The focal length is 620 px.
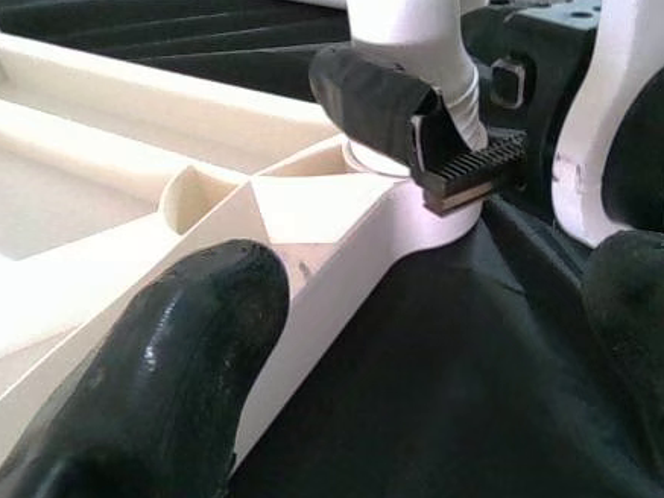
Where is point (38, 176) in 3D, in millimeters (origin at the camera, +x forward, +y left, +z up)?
(320, 145, 36)

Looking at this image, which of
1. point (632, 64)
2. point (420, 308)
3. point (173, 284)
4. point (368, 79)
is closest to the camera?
point (173, 284)

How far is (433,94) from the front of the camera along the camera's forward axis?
0.492 ft

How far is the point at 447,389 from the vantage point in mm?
212

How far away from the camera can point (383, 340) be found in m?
0.23

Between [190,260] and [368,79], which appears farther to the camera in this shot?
[368,79]

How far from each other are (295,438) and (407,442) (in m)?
0.04

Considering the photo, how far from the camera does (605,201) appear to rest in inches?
5.38

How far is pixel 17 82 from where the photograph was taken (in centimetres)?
40.1

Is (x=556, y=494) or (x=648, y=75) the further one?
(x=556, y=494)

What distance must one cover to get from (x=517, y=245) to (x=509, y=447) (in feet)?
0.29

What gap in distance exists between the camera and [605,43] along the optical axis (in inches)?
4.93

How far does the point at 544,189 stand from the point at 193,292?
0.10 m

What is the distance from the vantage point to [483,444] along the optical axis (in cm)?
19.6

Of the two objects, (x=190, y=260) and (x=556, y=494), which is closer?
(x=190, y=260)

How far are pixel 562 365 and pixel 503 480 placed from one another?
0.157 ft

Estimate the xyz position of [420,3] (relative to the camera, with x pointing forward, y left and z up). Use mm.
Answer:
(182, -26, 74)

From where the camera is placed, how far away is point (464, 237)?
0.26 metres

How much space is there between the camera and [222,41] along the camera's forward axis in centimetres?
43.7

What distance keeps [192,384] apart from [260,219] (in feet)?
0.58

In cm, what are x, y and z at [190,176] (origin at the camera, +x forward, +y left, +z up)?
(24.7, 5.5, 2.8)

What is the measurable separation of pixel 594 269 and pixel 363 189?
0.14m

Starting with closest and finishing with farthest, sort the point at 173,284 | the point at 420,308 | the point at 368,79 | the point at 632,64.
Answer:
1. the point at 173,284
2. the point at 632,64
3. the point at 368,79
4. the point at 420,308
